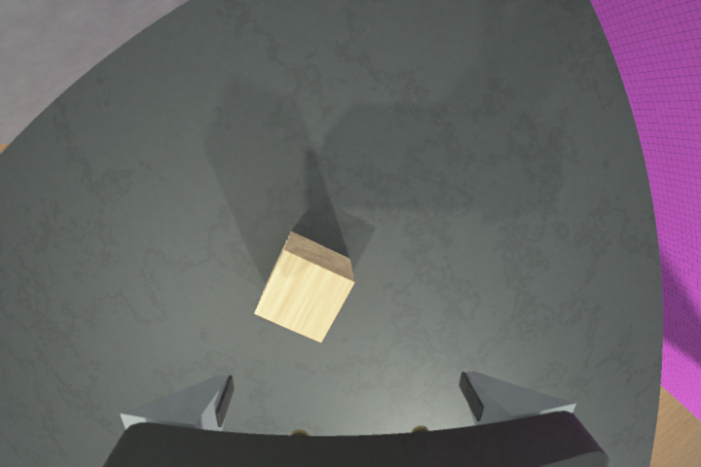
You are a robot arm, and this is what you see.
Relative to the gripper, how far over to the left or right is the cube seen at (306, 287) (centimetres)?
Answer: 2.0 centimetres to the left
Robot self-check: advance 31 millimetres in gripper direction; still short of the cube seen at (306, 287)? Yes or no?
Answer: Yes
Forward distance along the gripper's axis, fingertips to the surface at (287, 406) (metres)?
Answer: Roughly 0.100 metres
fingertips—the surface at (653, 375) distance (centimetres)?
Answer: Roughly 36.6 centimetres
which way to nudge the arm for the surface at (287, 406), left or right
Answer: Left
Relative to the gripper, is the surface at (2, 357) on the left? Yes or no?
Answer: Yes
